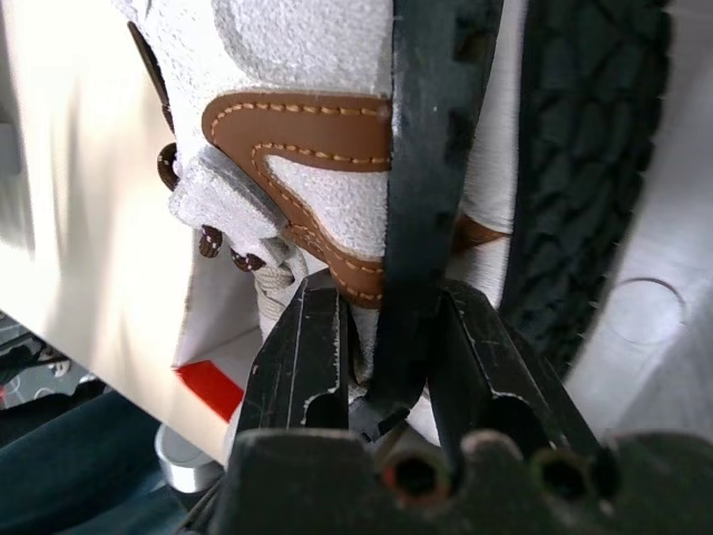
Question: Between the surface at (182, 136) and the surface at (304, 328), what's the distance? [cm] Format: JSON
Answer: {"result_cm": 5}

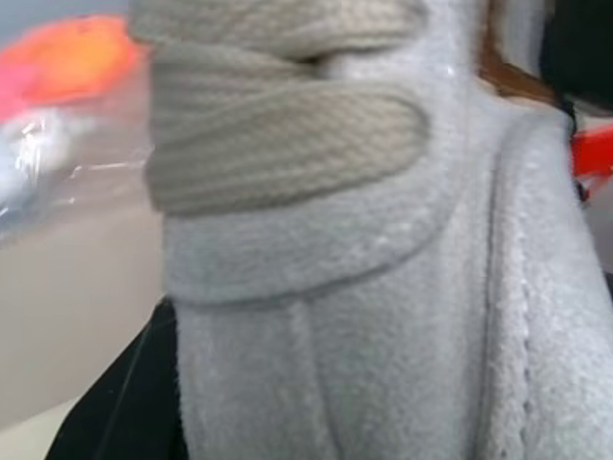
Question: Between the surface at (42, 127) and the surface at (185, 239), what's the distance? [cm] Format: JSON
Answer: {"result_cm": 34}

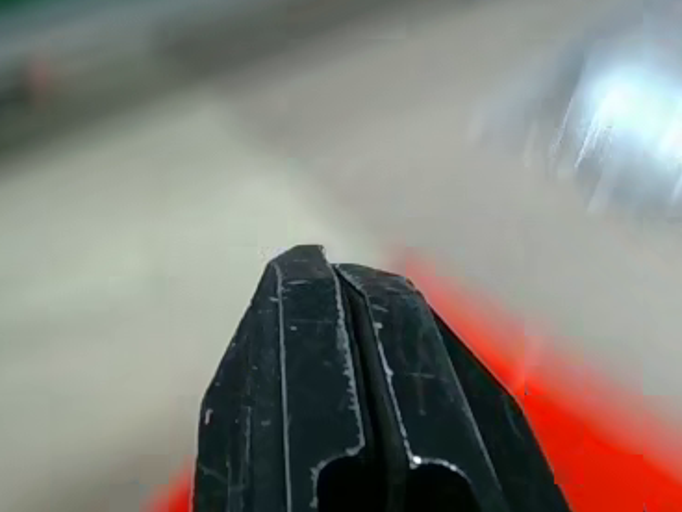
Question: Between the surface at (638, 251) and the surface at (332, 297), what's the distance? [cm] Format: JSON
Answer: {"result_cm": 29}

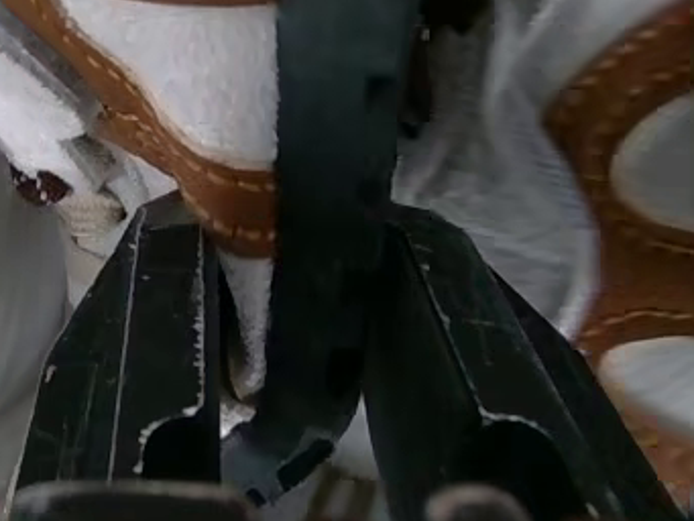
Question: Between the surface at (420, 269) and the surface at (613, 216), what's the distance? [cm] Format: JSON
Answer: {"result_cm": 3}

